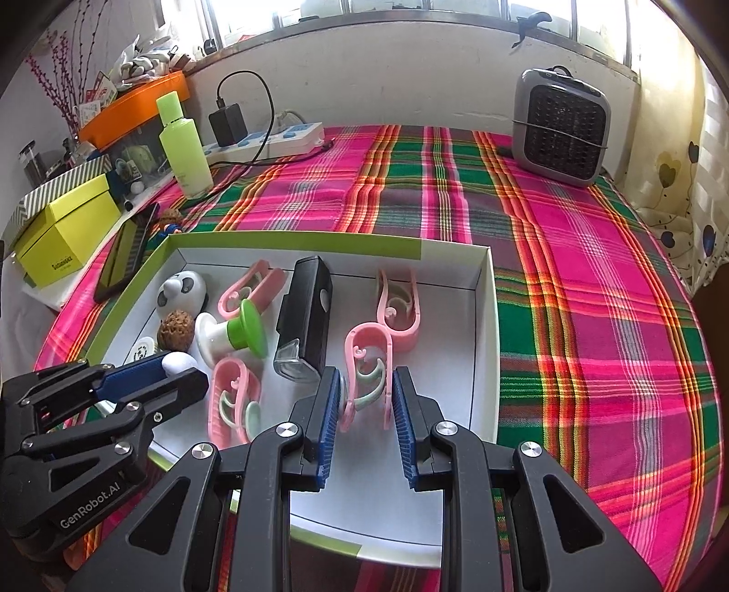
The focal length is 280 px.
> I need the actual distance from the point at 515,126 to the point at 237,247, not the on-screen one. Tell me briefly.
Close to 31 cm.
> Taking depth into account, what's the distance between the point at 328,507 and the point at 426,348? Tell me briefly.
About 9 cm, straight-line.
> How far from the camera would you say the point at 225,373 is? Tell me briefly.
It's about 13 cm away.
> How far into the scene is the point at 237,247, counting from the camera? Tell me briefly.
Close to 18 cm.
